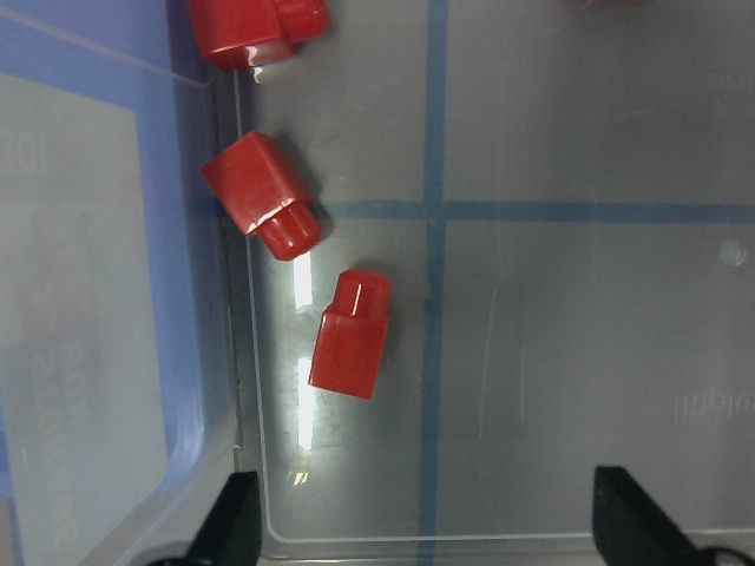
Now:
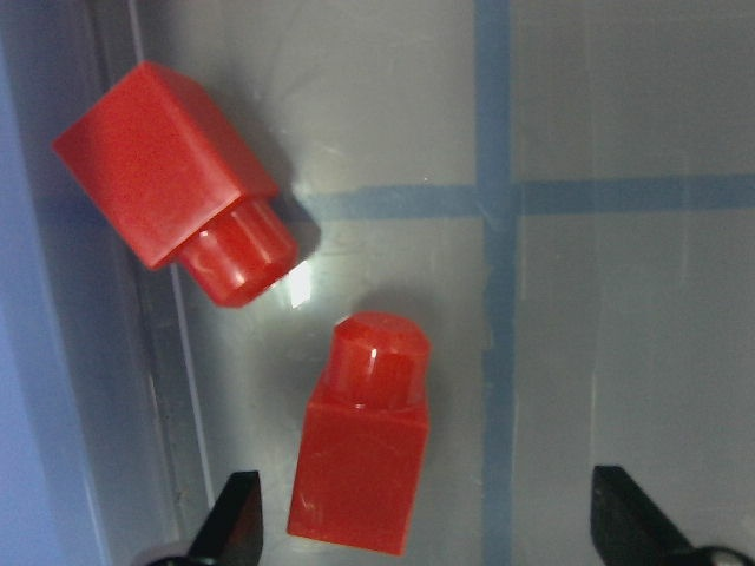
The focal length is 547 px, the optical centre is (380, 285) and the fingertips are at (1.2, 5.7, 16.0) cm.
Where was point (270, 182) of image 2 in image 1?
[309, 194]
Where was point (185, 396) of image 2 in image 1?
[248, 320]
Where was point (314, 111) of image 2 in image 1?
[334, 156]
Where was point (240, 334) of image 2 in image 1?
[284, 281]
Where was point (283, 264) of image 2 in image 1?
[313, 239]
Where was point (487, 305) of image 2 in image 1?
[428, 271]
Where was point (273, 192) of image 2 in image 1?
[309, 200]
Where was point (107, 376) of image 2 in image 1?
[208, 299]
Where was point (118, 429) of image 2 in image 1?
[211, 330]
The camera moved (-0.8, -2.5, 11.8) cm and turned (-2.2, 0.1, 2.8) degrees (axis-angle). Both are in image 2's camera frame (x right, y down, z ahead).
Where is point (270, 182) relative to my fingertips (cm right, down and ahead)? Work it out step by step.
In image 1: (309, 194)
Lens distortion: small
Corrected for the turn = (309, 194) rotated by (2.2, -0.1, -2.8) degrees = (303, 176)
Shift in x = 303 − 270 = 33 px
Pixels from centre = 303 − 380 = -77 px
Depth = (focal length × move right − pixels from centre × move ahead) ÷ shift = (547 × (-0.8) − (-77) × 11.8) ÷ 33 = (-437.6 − (-908.6)) ÷ 33 = 471 ÷ 33 = 14.3 cm
Right of the camera = (x − centre x) × depth ÷ focal length = (270 − 380) × 14.3 ÷ 547 = -2.9 cm
Down from the camera = (y − centre y) × depth ÷ focal length = (182 − 285) × 14.3 ÷ 547 = -2.7 cm
Offset = (right, down, depth) − fingertips = (-2.9, -2.7, 14.3) − (1.2, 5.7, 16.0) = (-4.1, -8.4, -1.7) cm
Would closing now pinch that exact spot? no
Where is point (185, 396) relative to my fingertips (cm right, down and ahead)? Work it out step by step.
In image 1: (248, 320)
Lens distortion: small
Corrected for the turn = (248, 320) rotated by (2.2, -0.1, -2.8) degrees = (249, 305)
Shift in y = 305 − 396 = -91 px
Pixels from centre = 305 − 285 = 20 px
Depth = (focal length × move down − pixels from centre × move ahead) ÷ shift = (547 × (-2.5) − 20 × 11.8) ÷ (-91) = (-1367.5 − 236) ÷ (-91) = -1603.5 ÷ (-91) = 17.6 cm
Right of the camera = (x − centre x) × depth ÷ focal length = (185 − 380) × 17.6 ÷ 547 = -6.3 cm
Down from the camera = (y − centre y) × depth ÷ focal length = (396 − 285) × 17.6 ÷ 547 = 3.6 cm
Offset = (right, down, depth) − fingertips = (-6.3, 3.6, 17.6) − (1.2, 5.7, 16.0) = (-7.5, -2.1, 1.6) cm
Would closing now pinch that exact spot? no
